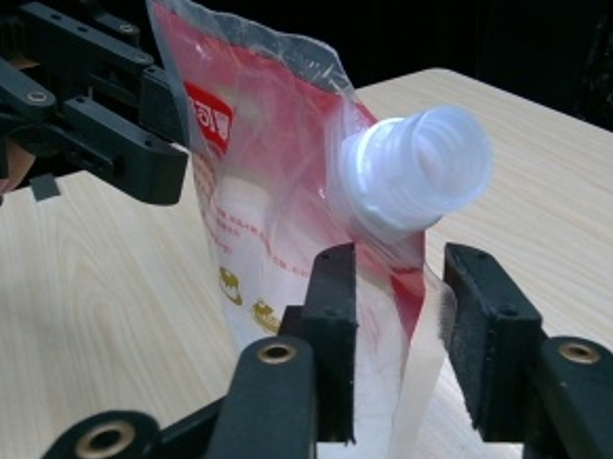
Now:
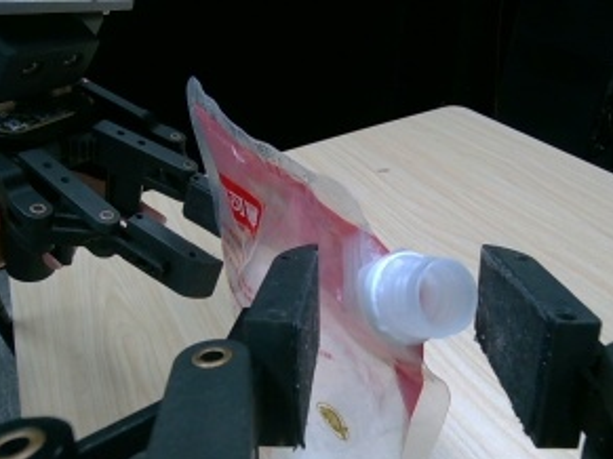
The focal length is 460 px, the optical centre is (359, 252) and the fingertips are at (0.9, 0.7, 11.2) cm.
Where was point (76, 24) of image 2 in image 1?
out of view
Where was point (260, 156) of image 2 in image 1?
[225, 40]
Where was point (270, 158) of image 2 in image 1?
[235, 36]
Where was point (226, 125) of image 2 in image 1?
[186, 10]
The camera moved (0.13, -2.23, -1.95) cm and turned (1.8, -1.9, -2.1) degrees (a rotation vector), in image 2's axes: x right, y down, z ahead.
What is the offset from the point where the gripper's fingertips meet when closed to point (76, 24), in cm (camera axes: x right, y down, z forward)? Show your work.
Match in image 1: out of view, so can't triangulate
Depth ≈ 18.5 cm
Right of the camera ≈ -11.5 cm
Down from the camera ≈ -9.3 cm
Offset = (right, down, depth) - fingertips = (-11.5, -9.3, 18.5) - (0.9, 0.7, 11.2) = (-12.4, -10.0, 7.3) cm
If I closed now, would that point be between the fingertips? no
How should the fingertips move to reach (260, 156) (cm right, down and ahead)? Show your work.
Match in image 1: (225, 40)
Lens distortion: small
Without the rotation = (225, 40) rotated by (-1.8, 1.9, 2.1) degrees = (251, 55)
Parallax in y = 55 - 156 = -101 px
Pixels from centre = 55 - 252 = -197 px
Depth = (focal length × move down - pixels from centre × move ahead) / parallax = (460 × (-2.23) - (-197) × (-1.95)) / (-101) = (-1025.8 - 384.15) / (-101) = -1409.95 / (-101) = 14.0 cm
Right of the camera = (x - centre x) × depth / focal length = (260 - 359) × 14.0 / 460 = -3.0 cm
Down from the camera = (y - centre y) × depth / focal length = (156 - 252) × 14.0 / 460 = -2.9 cm
Offset = (right, down, depth) - fingertips = (-3.0, -2.9, 14.0) - (0.9, 0.7, 11.2) = (-3.9, -3.6, 2.8) cm
If I closed now, would that point be between the fingertips? no
